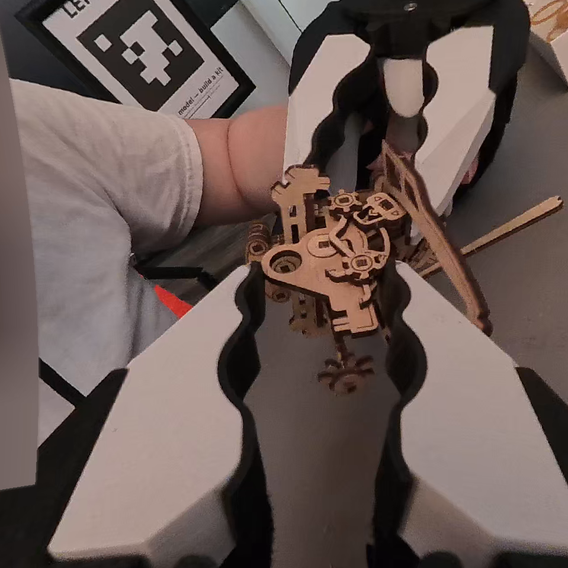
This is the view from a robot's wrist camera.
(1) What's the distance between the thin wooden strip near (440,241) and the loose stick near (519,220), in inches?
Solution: 4.9 in
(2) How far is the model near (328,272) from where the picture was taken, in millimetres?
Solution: 140 mm
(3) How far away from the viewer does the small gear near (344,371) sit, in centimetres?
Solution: 13.8 cm
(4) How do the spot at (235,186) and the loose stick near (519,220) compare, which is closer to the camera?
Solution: The loose stick near (519,220)
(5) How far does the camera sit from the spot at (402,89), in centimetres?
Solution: 22.4 cm
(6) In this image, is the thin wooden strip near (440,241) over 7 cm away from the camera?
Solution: Yes
